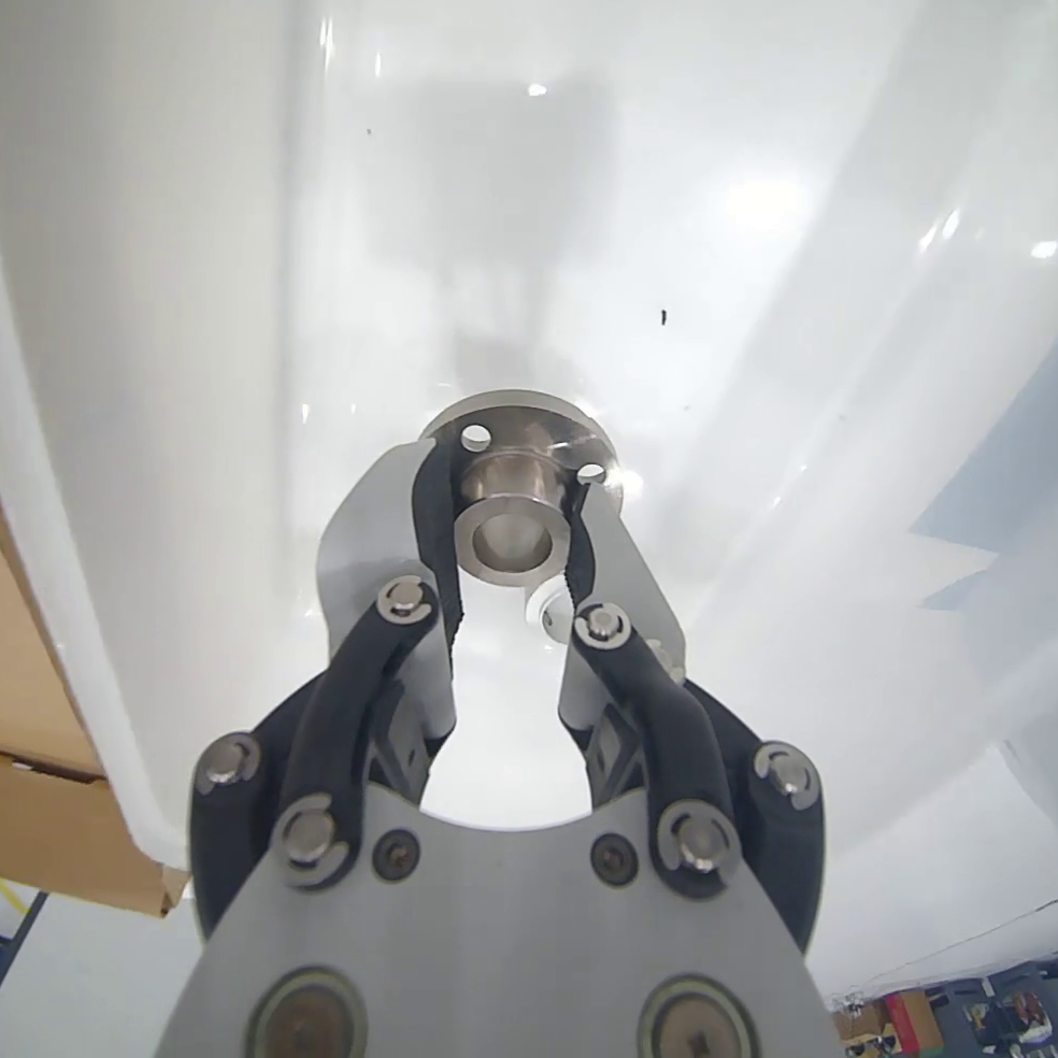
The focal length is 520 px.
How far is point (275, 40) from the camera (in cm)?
11.6
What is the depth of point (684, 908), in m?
0.06
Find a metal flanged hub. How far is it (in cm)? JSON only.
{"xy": [524, 453], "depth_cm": 12.4}
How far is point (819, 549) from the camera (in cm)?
20.0
